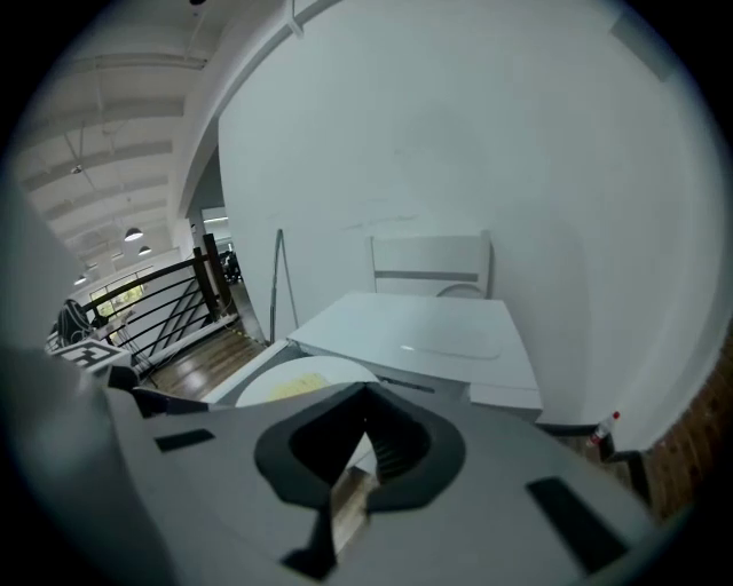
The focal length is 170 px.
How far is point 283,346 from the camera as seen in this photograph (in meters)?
0.325

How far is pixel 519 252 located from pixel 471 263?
13.6cm

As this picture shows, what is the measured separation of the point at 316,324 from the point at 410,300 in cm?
23.9

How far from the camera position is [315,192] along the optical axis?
23.46 inches

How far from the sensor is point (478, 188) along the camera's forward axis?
0.353 m

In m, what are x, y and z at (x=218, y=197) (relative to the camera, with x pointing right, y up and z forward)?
(-2.936, 1.894, 2.471)

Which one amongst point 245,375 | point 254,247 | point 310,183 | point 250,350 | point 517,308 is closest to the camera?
point 245,375

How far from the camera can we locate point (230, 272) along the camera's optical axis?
3276 millimetres

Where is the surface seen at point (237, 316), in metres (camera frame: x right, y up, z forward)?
(-1.755, -0.300, 1.985)

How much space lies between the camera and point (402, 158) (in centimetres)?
41.3

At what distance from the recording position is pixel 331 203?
57.9cm

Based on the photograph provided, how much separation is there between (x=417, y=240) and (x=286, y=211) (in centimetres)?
61.1

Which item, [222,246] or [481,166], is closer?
[481,166]

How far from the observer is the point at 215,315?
1.926 meters

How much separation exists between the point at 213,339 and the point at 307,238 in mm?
1982

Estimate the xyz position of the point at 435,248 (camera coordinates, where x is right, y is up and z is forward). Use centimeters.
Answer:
(17.9, 12.1, 43.5)

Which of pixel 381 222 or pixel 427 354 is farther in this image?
pixel 381 222

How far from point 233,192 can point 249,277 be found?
612 millimetres

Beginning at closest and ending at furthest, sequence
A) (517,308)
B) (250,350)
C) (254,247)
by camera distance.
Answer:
(517,308)
(254,247)
(250,350)

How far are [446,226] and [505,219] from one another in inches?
6.16

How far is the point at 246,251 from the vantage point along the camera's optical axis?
100.8 centimetres

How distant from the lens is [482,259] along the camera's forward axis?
0.384 meters

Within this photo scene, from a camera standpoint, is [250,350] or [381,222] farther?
[250,350]
